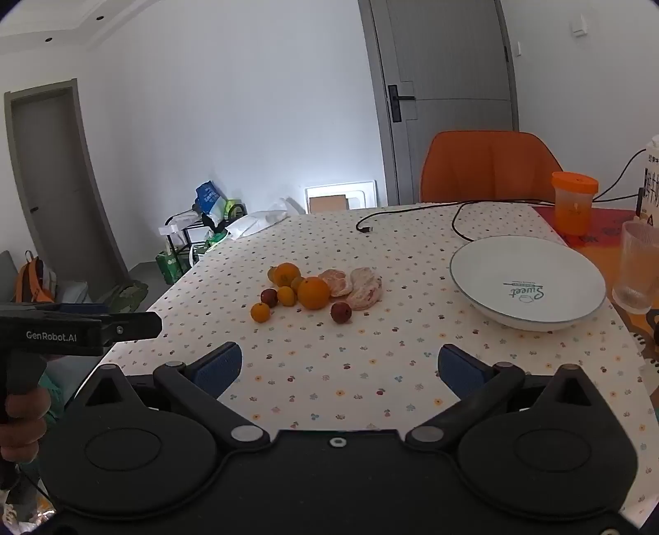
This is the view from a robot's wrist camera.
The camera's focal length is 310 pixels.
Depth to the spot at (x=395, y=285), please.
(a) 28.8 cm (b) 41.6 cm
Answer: (b) 41.6 cm
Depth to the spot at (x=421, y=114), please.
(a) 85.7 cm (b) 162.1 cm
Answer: (b) 162.1 cm
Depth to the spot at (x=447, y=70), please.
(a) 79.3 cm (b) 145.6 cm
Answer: (b) 145.6 cm
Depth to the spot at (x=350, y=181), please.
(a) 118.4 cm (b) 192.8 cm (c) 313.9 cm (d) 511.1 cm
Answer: (b) 192.8 cm
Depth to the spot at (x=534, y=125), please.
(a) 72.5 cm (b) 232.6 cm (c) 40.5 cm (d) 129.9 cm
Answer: (d) 129.9 cm
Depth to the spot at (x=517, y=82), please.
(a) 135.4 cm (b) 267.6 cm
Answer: (a) 135.4 cm
